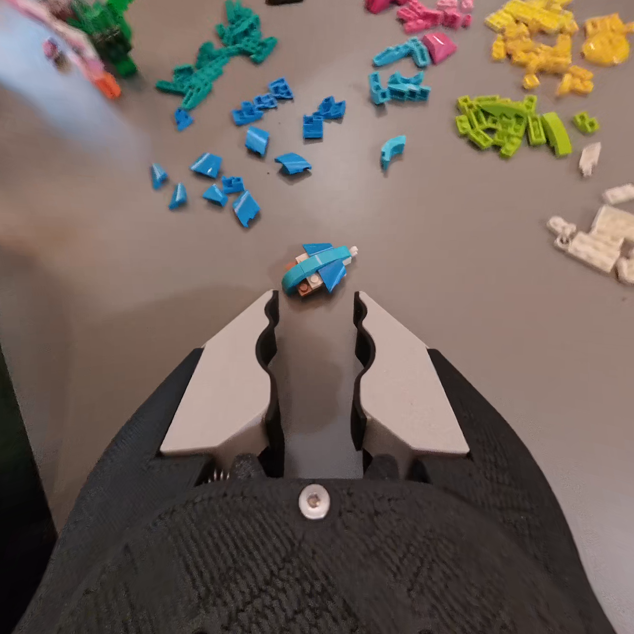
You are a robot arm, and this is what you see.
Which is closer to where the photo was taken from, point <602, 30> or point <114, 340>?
point <114, 340>

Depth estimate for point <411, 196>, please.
18.8 cm

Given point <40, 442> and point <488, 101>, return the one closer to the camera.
point <40, 442>

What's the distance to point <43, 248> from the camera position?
20.6 cm

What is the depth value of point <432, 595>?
4.0 cm

